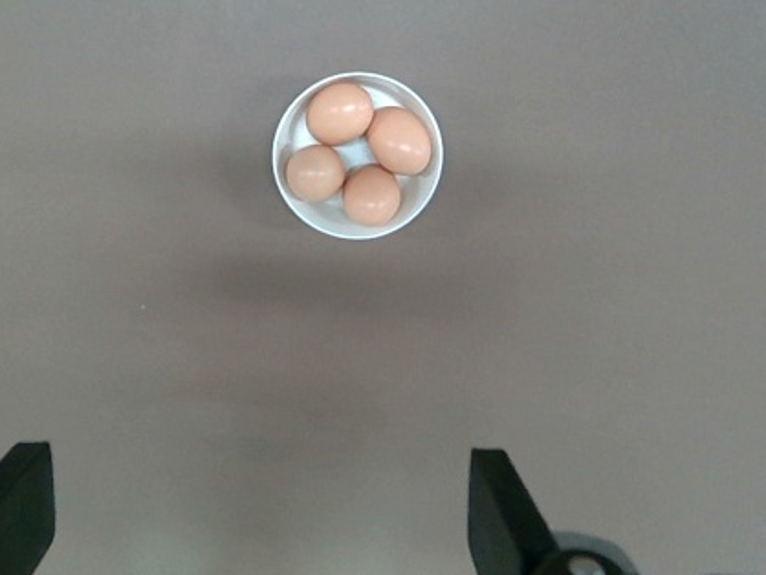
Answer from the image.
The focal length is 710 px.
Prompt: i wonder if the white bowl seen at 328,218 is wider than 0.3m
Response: Nope

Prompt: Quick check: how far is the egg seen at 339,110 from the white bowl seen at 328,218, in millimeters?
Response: 79mm

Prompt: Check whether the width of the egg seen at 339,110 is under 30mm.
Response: Nope

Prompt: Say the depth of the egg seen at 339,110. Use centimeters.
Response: 49.0cm

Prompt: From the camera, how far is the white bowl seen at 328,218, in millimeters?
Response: 514mm

